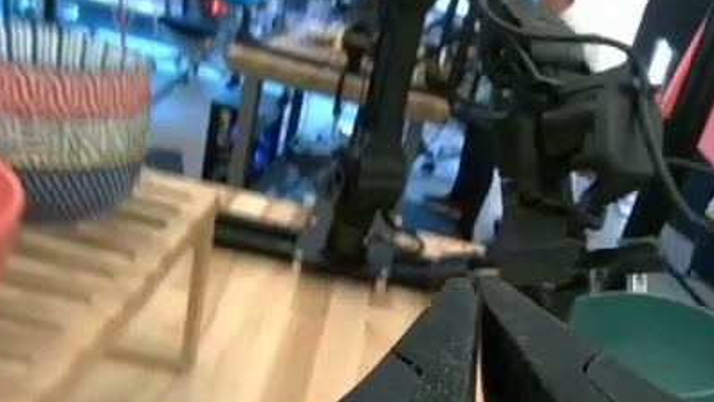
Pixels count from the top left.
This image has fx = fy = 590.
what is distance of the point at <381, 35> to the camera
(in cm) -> About 67.3 cm
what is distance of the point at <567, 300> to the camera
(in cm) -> About 42.2 cm
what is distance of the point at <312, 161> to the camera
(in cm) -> About 298.8 cm
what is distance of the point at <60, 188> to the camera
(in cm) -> About 34.8 cm
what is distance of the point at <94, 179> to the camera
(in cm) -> About 35.9 cm
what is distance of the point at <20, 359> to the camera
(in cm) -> About 28.8 cm
